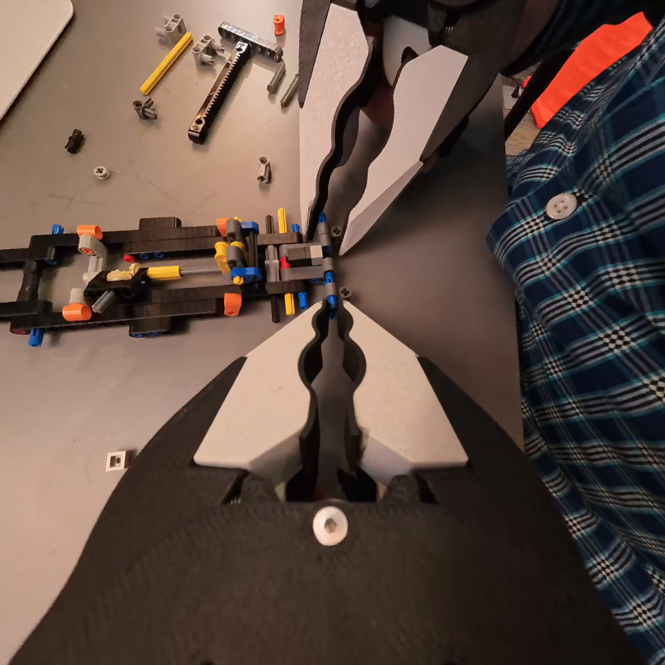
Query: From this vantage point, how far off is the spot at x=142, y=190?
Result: 0.181 metres, roughly.
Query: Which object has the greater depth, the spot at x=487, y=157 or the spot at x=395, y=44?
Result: It would be the spot at x=487, y=157.
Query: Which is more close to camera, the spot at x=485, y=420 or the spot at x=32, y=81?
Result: It's the spot at x=485, y=420.
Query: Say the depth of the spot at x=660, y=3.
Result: 0.182 metres.
